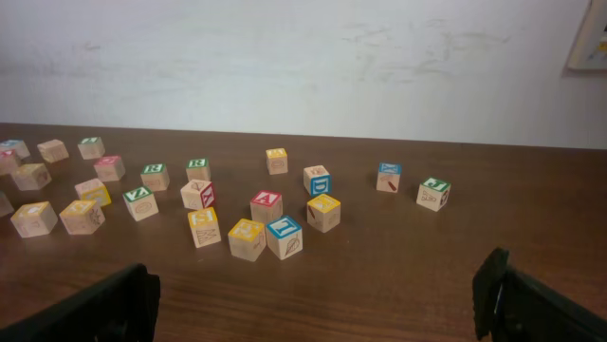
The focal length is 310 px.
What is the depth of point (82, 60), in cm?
64.3
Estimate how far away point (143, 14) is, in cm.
57.9
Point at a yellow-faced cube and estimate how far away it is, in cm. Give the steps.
Location: (34, 218)
Edge pixels: (31, 203), (36, 235)
Size in the image = √((36 - 31)² + (235 - 203)²) = 32 px
True size ≈ 4.0 cm
Depth = focal length · true size / size in the image = 310 · 4.0 / 32 = 38.8 cm
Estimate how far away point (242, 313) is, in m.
0.280
